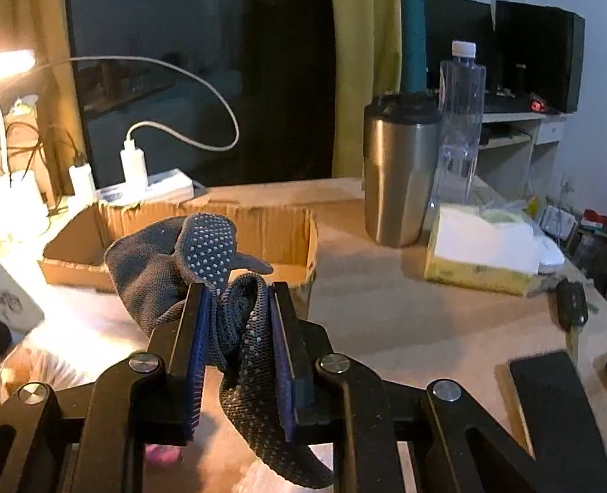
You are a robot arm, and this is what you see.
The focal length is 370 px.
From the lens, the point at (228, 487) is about 20 cm away.
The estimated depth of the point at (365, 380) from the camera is 8 cm.
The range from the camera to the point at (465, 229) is 36 cm.
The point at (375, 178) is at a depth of 40 cm.
